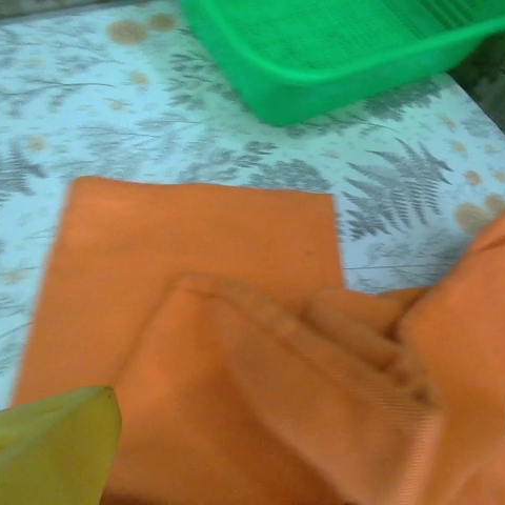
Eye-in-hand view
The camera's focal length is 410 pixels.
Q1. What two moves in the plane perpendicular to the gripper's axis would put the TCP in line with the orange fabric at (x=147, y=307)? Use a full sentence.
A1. The in-plane displacement from the gripper axis to the orange fabric at (x=147, y=307) amounts to 4.6 in to the left and 3.9 in down.

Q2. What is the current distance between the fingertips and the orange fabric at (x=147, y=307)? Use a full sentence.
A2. The separation between the fingertips and the orange fabric at (x=147, y=307) measures 9.5 in.

